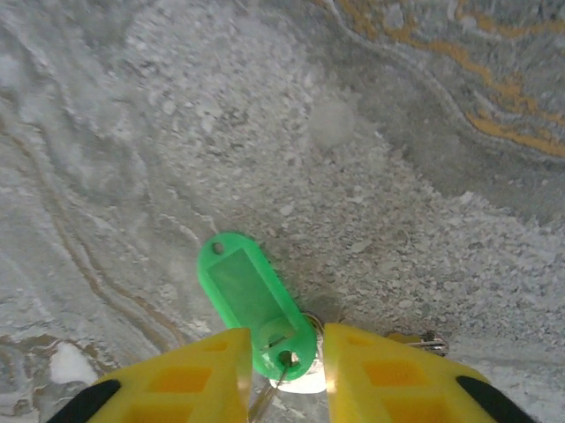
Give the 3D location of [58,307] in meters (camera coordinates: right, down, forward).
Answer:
(-0.081, 0.035, 0.123)

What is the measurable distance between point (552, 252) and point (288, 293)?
6.9 cm

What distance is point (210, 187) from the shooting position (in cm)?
10.2

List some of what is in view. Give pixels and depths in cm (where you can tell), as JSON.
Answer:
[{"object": "green key tag", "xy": [254, 303], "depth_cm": 10.3}, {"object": "metal keyring", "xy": [305, 381]}]

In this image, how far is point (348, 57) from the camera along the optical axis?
0.288ft

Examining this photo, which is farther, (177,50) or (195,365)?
(177,50)

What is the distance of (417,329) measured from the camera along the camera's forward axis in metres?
0.096

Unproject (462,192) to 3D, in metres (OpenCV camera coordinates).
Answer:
(0.046, -0.005, 0.088)

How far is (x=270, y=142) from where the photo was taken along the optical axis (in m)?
0.096

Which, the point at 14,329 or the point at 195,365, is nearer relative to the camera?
the point at 195,365

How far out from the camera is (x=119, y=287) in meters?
0.115

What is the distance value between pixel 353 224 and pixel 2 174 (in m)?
0.120

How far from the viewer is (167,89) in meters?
0.100

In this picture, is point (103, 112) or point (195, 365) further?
point (103, 112)

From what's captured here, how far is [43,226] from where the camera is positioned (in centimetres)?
11.8

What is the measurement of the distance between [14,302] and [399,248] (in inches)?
5.42

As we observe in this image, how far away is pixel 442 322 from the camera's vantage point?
3.72 inches

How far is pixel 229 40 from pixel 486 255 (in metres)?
0.089
